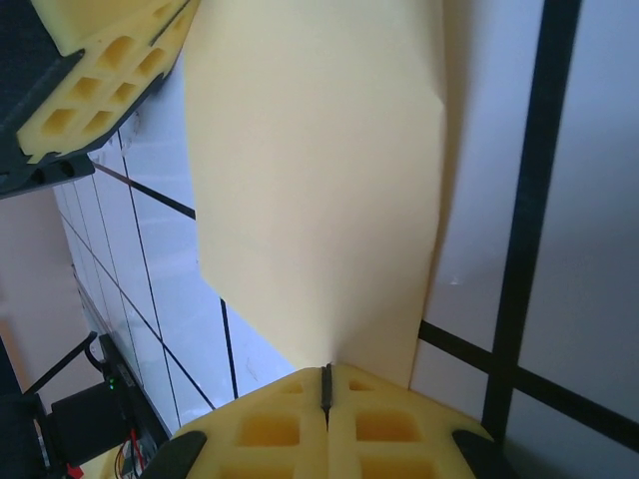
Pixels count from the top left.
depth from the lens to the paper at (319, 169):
81 mm
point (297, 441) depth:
71 mm
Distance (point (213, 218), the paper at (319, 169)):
60 mm
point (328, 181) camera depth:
80 mm
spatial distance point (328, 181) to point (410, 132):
22 mm
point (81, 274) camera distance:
520 mm
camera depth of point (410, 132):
62 mm
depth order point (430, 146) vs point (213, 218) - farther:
point (213, 218)
